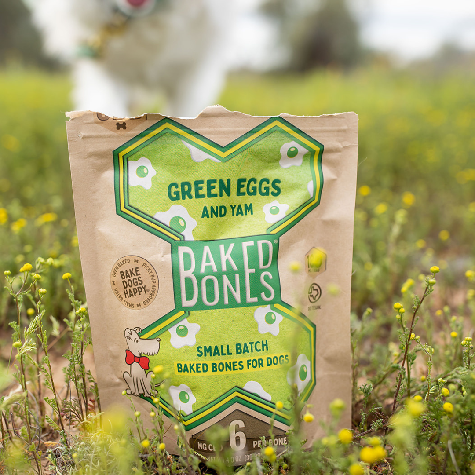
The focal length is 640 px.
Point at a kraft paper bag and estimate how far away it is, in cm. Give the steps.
Position in the image: (218, 268)
Endpoints: (186, 120), (255, 453)
Size in pixels = √((255 − 186)² + (453 − 120)²) = 340 px
Actual size ≈ 17.6 cm
Distance = focal length × actual size / size in pixels = 640 × 17.6 / 340 = 33.1 cm
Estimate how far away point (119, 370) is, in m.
0.332
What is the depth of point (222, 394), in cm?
32.8
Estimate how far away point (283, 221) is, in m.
0.335
